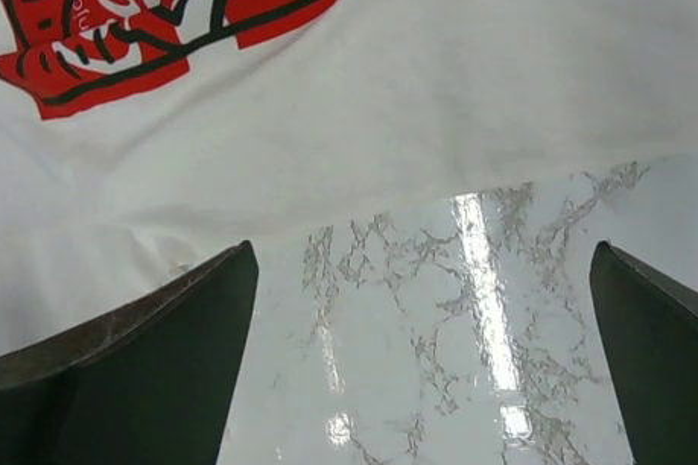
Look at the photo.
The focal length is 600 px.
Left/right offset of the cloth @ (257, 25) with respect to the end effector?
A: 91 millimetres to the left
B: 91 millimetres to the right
A
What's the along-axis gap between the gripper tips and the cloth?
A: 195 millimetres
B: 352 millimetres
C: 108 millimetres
A
